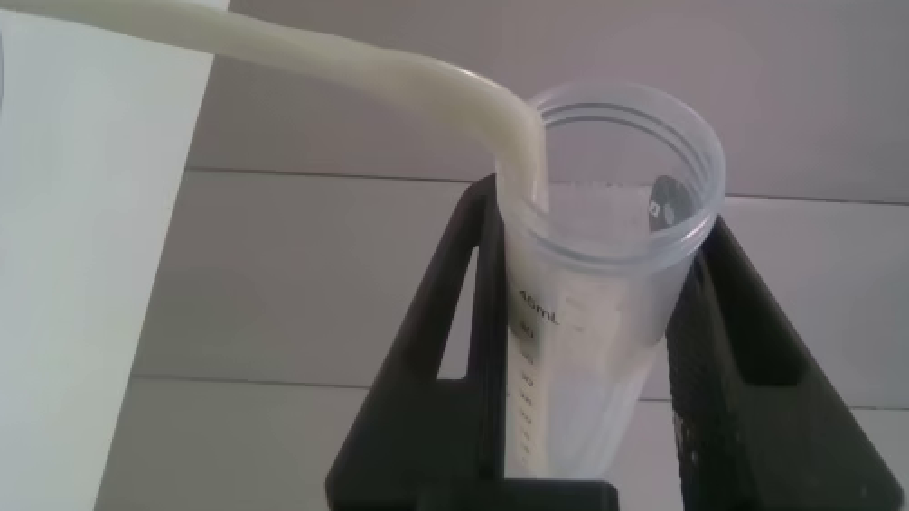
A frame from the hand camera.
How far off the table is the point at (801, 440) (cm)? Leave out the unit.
22.0
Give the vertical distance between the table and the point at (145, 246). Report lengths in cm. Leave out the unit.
0.0
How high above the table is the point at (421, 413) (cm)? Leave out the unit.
17.5
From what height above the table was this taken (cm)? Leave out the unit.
18.5
